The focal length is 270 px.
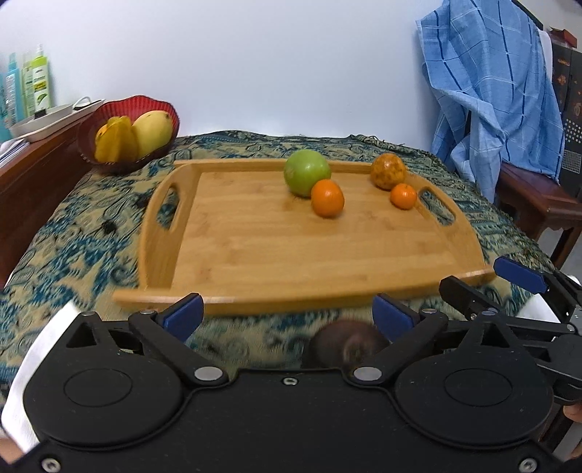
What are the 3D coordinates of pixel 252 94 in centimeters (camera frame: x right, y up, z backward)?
(-9.5, 35.2, -64.6)

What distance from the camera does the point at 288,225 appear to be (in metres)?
0.300

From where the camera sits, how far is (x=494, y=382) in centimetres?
4.5

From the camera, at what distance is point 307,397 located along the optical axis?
0.053 metres

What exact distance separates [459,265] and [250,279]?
0.231 m

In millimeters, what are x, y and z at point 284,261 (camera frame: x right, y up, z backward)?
(-4, -30, -256)

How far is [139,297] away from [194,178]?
220 mm

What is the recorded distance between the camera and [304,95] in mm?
669

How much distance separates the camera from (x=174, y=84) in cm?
58.9

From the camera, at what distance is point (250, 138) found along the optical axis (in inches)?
22.86

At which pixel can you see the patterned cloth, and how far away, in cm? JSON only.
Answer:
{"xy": [91, 233], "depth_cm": 27.7}

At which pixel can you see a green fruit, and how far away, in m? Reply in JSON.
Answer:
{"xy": [307, 173], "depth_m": 0.318}

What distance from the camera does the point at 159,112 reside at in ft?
1.376

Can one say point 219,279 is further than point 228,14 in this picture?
No

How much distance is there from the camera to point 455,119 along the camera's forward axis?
681mm

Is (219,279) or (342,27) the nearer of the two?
(219,279)

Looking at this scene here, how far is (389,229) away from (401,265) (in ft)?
0.195

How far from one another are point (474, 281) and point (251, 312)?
23.0 centimetres

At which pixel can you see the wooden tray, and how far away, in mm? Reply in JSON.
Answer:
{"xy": [291, 254], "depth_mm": 263}

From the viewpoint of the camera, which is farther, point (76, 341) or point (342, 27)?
point (342, 27)
